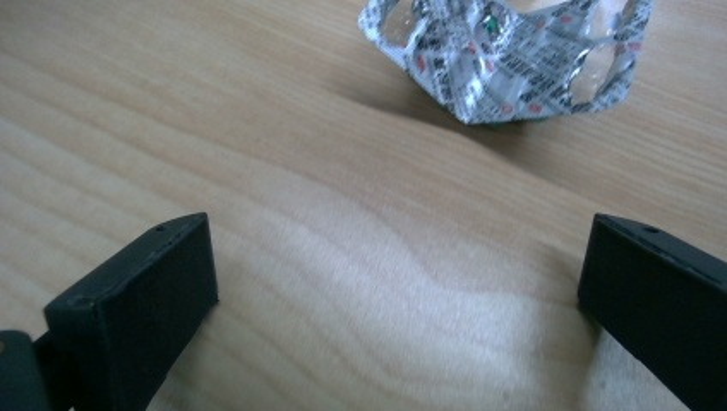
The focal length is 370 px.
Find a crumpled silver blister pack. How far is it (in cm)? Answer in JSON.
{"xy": [516, 59], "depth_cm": 12.0}
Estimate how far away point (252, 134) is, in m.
0.115
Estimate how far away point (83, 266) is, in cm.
9.8
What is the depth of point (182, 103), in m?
0.120
